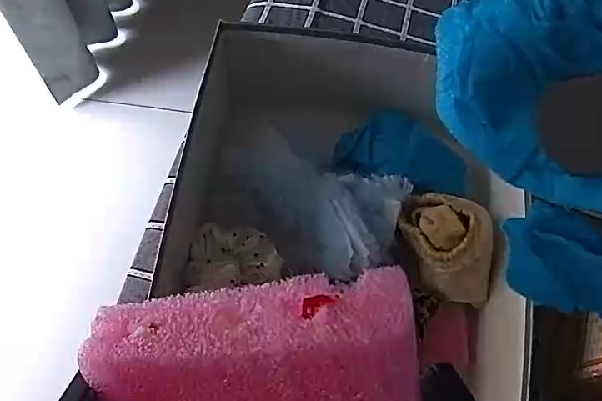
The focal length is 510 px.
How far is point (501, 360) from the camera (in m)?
0.27
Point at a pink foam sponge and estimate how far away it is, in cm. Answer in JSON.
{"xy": [263, 381], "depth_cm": 9.2}
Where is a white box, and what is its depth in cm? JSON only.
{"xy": [513, 339], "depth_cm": 25.9}
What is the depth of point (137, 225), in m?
0.96
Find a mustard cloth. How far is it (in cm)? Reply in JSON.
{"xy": [450, 239], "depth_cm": 28.2}
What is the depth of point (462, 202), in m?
0.30
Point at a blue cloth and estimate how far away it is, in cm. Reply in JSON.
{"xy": [400, 152], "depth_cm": 32.1}
